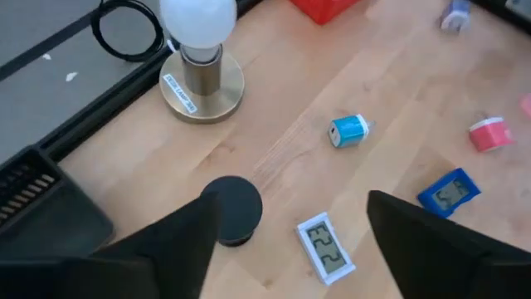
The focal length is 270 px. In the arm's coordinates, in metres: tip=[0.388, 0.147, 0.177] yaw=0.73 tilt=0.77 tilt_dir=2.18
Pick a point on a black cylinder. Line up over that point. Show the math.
Black cylinder: at (231, 211)
Going straight down, the gripper lands at: (258, 241)
Error right in the image ≈ -0.026 m
Error up in the image ≈ 0.010 m
Image right, in the arm's axes = (cos(yaw), sin(yaw)) = (cos(0.73), sin(0.73)) = (0.745, 0.667)
Image up, in the arm's axes = (-sin(yaw), cos(yaw)) = (-0.667, 0.745)
Move = error right × image right + error up × image up = -0.026 × (0.745, 0.667) + 0.010 × (-0.667, 0.745) = (-0.026, -0.010) m
Target = tip + move = (0.388, 0.147) + (-0.026, -0.010) = (0.362, 0.137) m
Distance to move = √((-0.026)² + (-0.010)²) = 0.028 m
Already lined up (within 0.02 m)? 0.028 ≥ 0.02, so no
